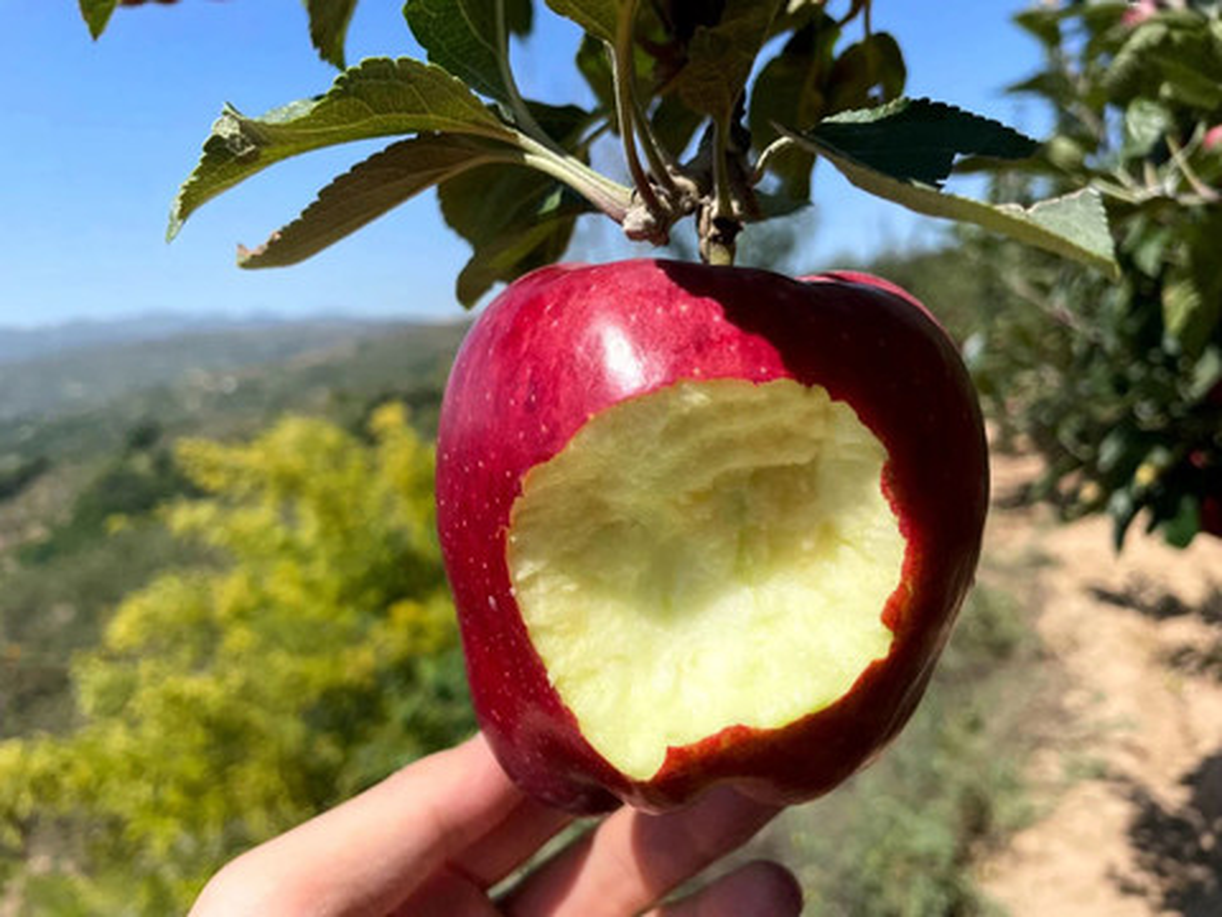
Find the true width of the apple located at <703, 526>. Measure in centimeters. Roughly is fine.
9 centimeters
Between the apple located at <703, 526> and the green leaf located at <337, 123>, how far is it, in centimeters? Roughly is fine.
8 centimeters
